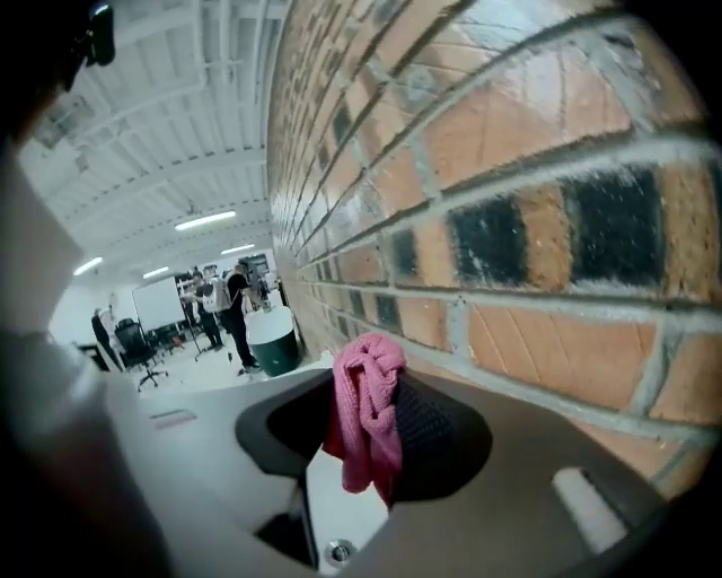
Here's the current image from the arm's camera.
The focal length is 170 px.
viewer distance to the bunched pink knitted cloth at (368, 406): 81mm.
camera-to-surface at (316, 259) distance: 416mm.
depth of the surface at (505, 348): 83mm.
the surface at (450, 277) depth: 110mm.
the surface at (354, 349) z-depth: 98mm.
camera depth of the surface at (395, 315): 180mm.
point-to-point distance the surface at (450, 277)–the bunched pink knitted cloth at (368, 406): 96mm.
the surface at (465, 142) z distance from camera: 70mm.
